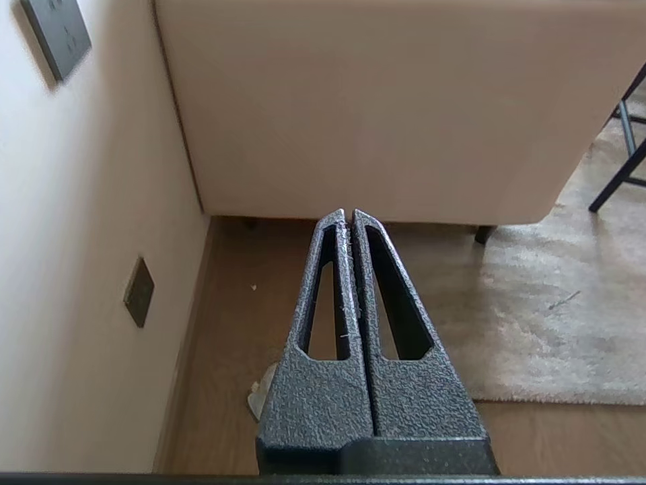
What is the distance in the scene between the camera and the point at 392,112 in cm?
84.4

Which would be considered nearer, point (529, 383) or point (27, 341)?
point (27, 341)

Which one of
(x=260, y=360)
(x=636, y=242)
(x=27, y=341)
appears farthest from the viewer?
(x=636, y=242)

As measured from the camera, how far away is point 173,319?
0.859 m

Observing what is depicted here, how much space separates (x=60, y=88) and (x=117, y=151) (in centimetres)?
14.6

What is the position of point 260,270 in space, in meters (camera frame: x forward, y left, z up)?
(1.152, 0.167, -0.075)

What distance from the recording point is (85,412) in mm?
513

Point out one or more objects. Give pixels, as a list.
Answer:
- cloth [260,397]

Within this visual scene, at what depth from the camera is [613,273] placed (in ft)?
3.926

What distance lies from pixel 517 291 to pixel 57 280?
1047mm

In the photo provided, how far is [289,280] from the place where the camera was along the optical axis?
1.136 metres

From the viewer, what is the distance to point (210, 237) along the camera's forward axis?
1.136 meters

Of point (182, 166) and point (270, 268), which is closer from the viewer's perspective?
point (182, 166)

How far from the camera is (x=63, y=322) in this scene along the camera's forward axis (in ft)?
1.502

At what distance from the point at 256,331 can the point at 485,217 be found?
0.617 metres

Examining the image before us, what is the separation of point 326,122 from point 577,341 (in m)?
0.788

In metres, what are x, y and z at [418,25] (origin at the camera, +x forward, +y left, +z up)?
(0.719, -0.155, 0.352)

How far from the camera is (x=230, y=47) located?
29.32 inches
